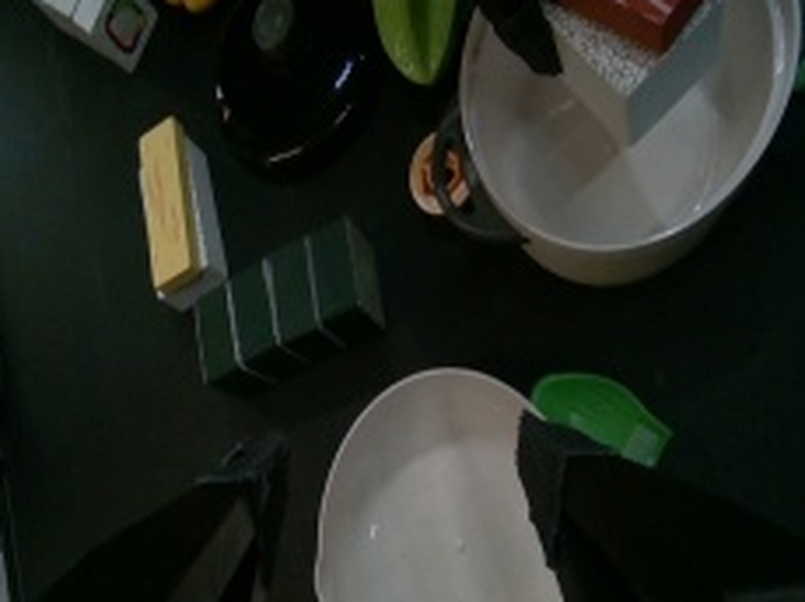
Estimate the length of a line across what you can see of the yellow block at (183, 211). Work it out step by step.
Real span ≈ 4.0 cm
Endpoints: (144, 217), (213, 208)
Span in pixels = √((213 − 144)² + (217 − 208)²) = 70 px
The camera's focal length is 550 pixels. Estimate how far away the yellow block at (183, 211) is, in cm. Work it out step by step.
Depth = focal length × real span / span in pixels = 550 × 4.0 / 70 = 31.4 cm
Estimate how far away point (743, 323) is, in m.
0.231
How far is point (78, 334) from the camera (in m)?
0.372
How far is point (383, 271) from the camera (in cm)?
29.6
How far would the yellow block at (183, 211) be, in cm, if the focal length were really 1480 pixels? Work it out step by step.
Depth = focal length × real span / span in pixels = 1480 × 4.0 / 70 = 84.6 cm
